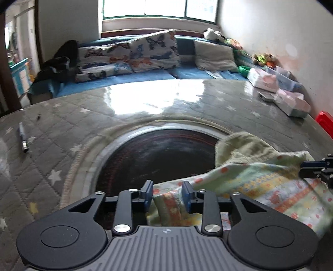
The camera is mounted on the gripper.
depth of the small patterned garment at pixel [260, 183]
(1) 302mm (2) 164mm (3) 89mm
2
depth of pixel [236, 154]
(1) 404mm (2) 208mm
2
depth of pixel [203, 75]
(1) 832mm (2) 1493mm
2
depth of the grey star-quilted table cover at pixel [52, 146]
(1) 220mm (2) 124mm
1
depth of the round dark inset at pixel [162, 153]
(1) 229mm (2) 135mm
1
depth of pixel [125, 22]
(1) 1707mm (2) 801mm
1
